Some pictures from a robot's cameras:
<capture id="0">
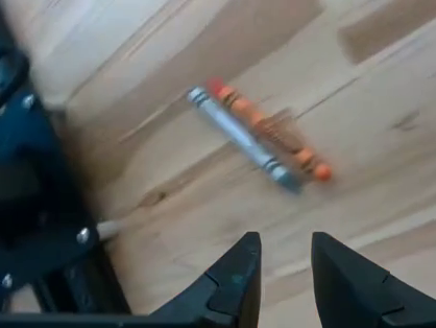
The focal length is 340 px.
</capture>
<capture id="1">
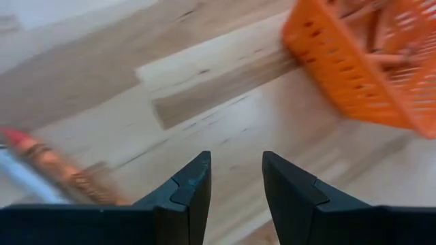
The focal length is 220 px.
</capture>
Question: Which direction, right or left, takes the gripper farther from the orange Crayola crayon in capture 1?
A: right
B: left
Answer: A

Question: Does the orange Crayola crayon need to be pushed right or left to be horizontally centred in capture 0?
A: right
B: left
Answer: B

